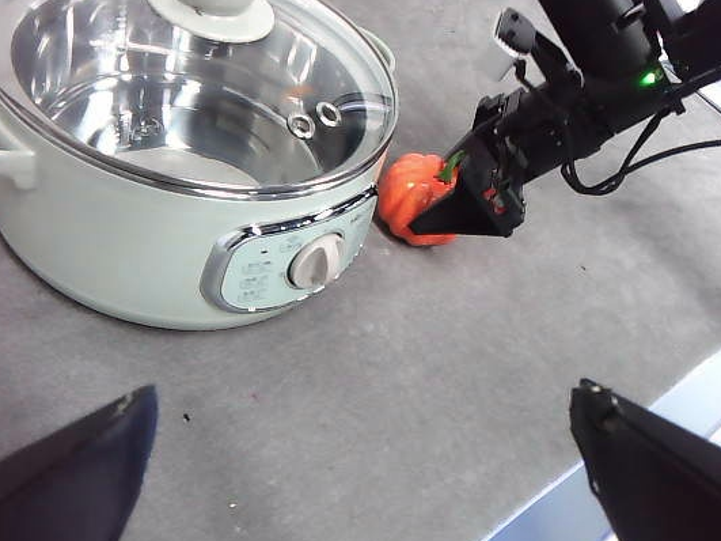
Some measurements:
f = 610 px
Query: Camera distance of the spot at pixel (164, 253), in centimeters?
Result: That's 33.2 cm.
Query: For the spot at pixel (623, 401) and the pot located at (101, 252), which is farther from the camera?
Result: The pot located at (101, 252) is the farther one.
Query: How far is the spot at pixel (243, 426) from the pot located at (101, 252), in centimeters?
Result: approx 13.1 cm
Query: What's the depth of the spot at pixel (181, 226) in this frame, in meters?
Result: Depth: 0.317 m.
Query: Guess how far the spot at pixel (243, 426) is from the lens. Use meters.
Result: Approximately 0.376 m.
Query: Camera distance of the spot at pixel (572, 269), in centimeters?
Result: It's 57.5 cm away.
